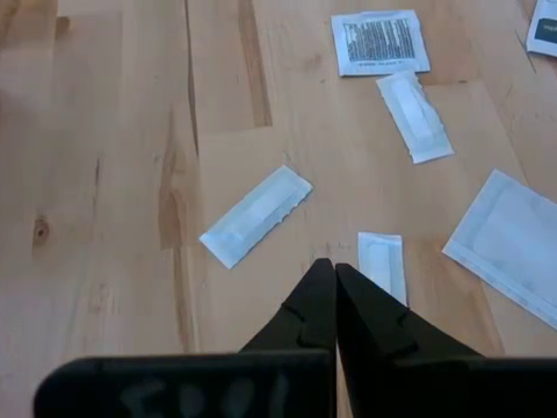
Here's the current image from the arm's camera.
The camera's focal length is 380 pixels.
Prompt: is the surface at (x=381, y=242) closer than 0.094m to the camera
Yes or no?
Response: No

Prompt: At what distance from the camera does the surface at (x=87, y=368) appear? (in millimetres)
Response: Approx. 37mm

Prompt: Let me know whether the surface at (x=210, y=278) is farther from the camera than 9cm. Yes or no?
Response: Yes

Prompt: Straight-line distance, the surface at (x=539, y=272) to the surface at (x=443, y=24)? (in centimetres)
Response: Approx. 16.5cm

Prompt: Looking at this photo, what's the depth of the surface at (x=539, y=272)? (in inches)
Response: Approx. 6.9in

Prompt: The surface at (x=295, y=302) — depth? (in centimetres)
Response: Approx. 7.8cm

